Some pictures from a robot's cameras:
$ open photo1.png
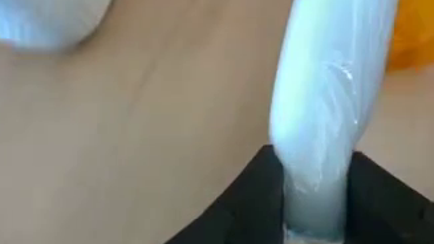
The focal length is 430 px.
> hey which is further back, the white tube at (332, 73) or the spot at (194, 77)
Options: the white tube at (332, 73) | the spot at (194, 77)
the spot at (194, 77)
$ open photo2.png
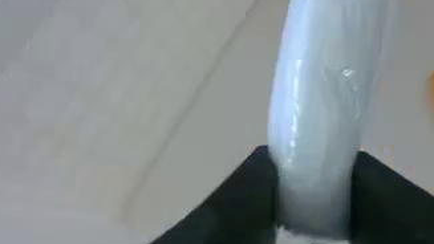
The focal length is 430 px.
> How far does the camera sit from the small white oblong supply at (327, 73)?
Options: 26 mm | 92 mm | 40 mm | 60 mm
92 mm
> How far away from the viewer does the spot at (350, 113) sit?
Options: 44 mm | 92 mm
92 mm
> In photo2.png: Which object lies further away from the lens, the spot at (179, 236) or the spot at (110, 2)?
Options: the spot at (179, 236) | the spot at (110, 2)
the spot at (110, 2)
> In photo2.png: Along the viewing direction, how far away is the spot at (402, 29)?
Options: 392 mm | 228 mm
392 mm
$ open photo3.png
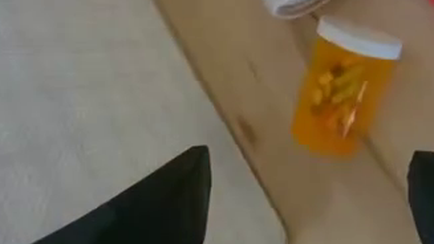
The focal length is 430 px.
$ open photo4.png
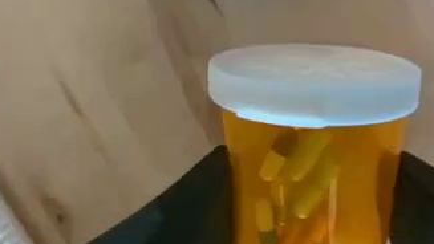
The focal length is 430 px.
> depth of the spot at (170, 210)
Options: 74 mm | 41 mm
74 mm
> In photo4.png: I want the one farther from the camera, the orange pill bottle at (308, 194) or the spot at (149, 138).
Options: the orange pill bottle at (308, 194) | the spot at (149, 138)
the spot at (149, 138)
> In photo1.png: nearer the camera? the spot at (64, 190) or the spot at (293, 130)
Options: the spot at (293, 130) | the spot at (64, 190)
the spot at (293, 130)
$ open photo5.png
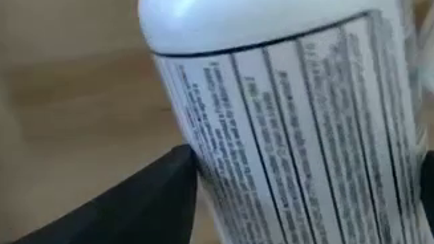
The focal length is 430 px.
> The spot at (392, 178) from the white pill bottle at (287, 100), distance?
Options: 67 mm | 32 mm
32 mm
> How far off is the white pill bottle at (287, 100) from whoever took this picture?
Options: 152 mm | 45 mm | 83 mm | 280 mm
83 mm
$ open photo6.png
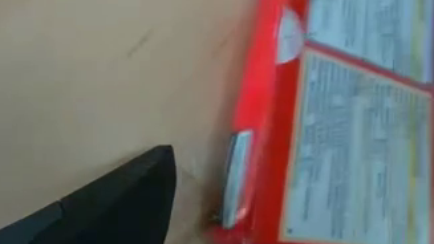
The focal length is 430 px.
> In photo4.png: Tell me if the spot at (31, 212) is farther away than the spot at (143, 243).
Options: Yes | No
Yes
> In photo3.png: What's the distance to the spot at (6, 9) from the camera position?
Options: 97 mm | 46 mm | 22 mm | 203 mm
203 mm
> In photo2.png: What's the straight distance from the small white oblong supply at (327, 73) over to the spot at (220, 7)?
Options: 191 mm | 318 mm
318 mm
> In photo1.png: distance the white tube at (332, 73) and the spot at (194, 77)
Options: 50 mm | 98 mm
98 mm
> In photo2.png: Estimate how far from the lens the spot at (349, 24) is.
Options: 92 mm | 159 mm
92 mm
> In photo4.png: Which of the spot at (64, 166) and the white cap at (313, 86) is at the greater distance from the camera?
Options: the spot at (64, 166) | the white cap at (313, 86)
the spot at (64, 166)
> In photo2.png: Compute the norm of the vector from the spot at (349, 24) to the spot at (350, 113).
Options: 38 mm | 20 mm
20 mm
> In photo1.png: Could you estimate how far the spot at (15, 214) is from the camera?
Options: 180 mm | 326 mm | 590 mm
180 mm
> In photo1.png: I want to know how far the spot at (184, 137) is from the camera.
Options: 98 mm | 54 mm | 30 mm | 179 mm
179 mm
